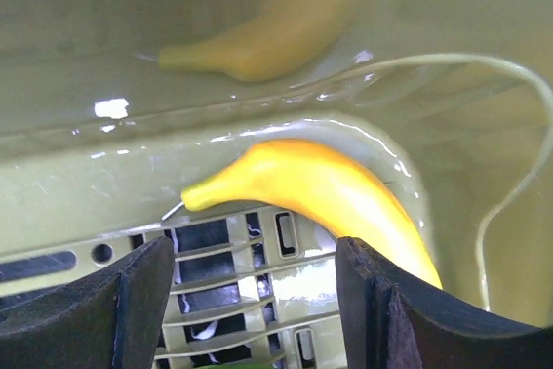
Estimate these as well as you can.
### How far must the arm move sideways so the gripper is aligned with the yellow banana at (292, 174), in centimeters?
right 1.6 centimeters

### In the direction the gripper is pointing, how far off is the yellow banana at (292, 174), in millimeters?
46 millimeters

